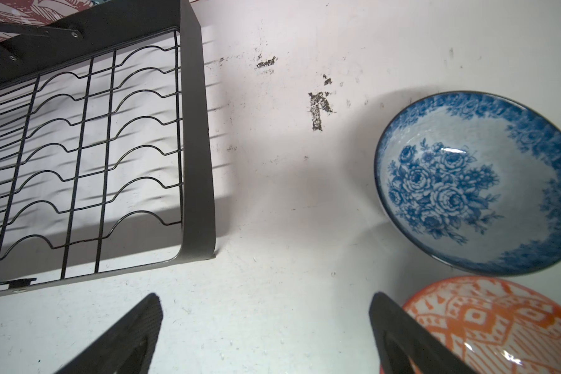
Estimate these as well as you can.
How big is the sideways gap from the hand to the orange-white patterned bowl @ (495, 322), and which way (cm)? Round it. Answer: 15 right
Along the approach direction, how far is the orange-white patterned bowl @ (495, 322) past the fingertips (cm)? Round it. Just the number. Answer: 2
Robot, how far are your fingertips from the blue-white floral bowl @ (472, 158) (cm)? Round it. Just the number. Answer: 20
